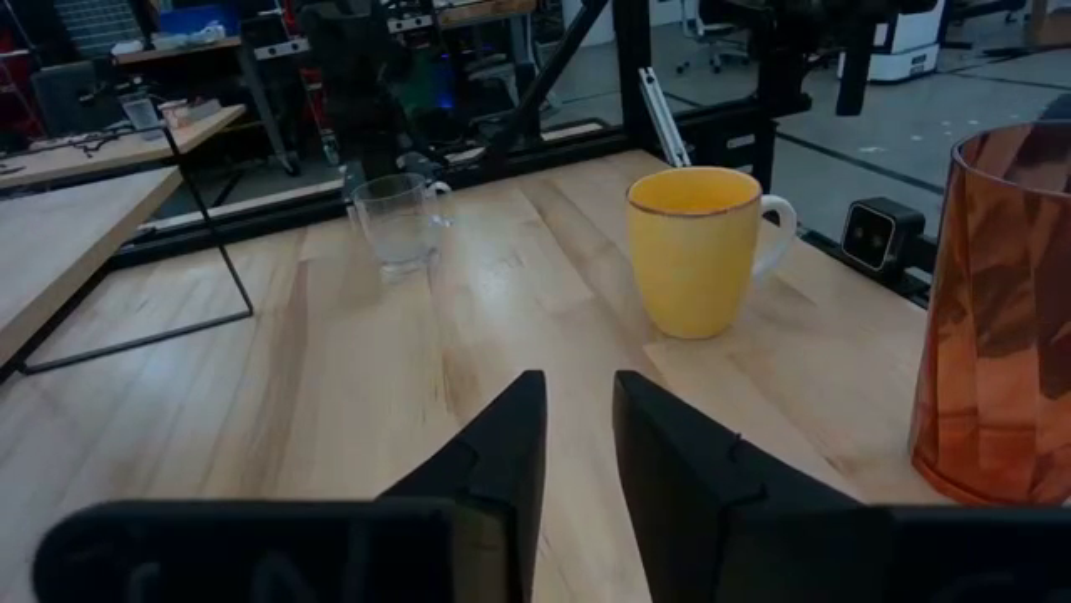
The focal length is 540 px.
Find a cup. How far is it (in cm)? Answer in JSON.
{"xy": [700, 273], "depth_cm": 35.5}
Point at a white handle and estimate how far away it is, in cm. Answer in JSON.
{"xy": [775, 203], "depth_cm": 38.5}
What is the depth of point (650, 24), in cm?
73.7
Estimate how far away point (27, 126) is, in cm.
352.7
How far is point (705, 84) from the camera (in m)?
4.81
